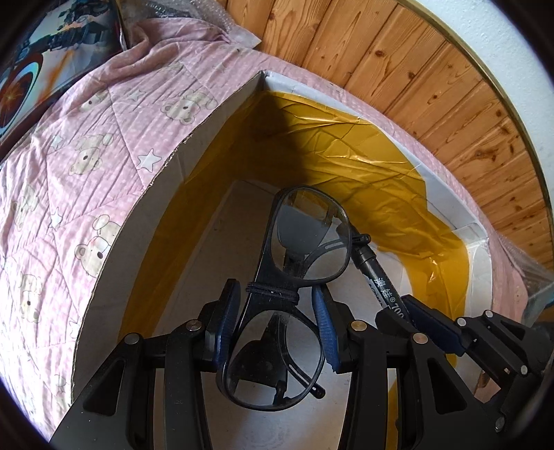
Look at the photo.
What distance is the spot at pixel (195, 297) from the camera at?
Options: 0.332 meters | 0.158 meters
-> 0.158 meters
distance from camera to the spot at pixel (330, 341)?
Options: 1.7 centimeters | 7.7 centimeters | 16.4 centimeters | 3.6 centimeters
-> 7.7 centimeters
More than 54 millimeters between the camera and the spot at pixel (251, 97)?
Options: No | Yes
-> Yes
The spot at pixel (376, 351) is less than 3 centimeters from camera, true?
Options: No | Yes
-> No
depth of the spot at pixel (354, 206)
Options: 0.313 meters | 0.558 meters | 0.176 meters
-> 0.176 meters
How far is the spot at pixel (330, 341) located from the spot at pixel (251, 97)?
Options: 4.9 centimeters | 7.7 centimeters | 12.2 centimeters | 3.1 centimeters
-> 12.2 centimeters
